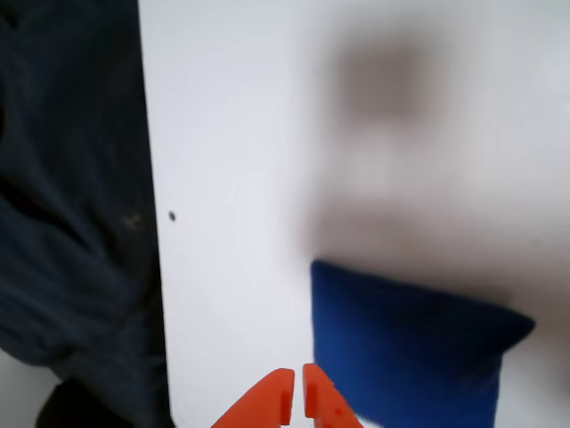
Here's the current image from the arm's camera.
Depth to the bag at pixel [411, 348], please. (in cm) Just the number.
14.0
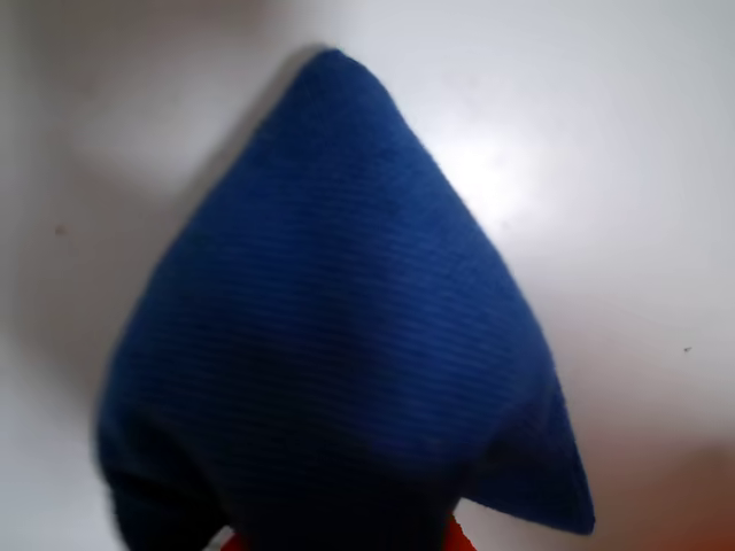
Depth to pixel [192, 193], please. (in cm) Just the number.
8.1
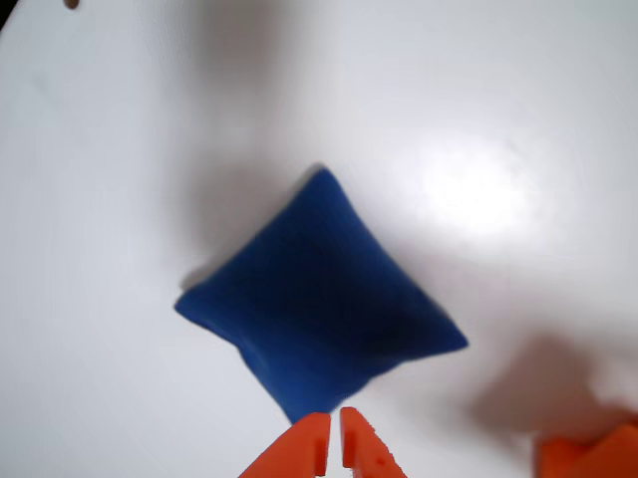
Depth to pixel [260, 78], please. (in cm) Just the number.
14.4
